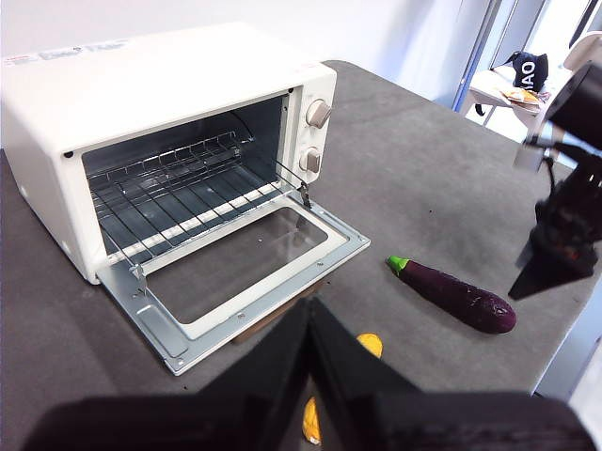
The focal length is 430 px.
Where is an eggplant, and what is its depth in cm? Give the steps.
Pixel: (456, 294)
Edge pixels: (442, 309), (457, 278)
Size in the image = √((457 - 442)² + (309 - 278)²) = 34 px
Actual size ≈ 4.3 cm
Depth = focal length × actual size / size in the image = 430 × 4.3 / 34 = 54.4 cm
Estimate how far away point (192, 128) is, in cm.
67.0
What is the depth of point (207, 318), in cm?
44.4
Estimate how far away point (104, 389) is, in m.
0.422
